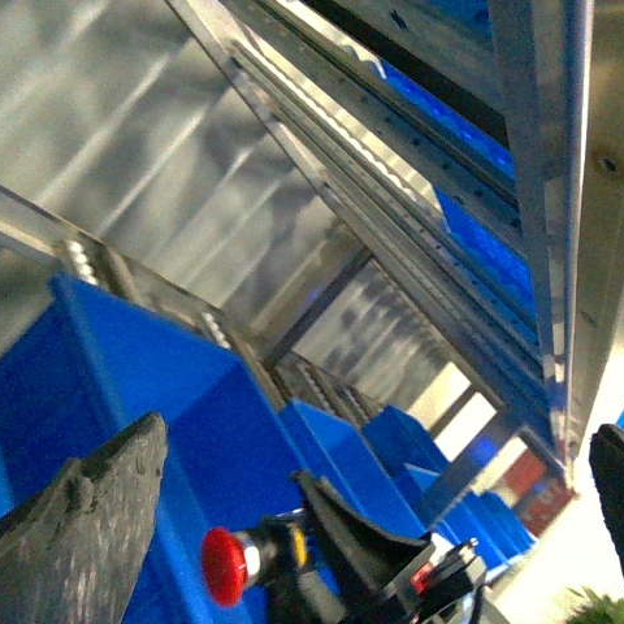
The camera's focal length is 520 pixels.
Up/down to aim the gripper at the held red button at <237, 563> (camera frame): down
gripper advance to level with the held red button at <237, 563>: 10.5 cm
sideways alignment to the held red button at <237, 563>: 5.9 cm left
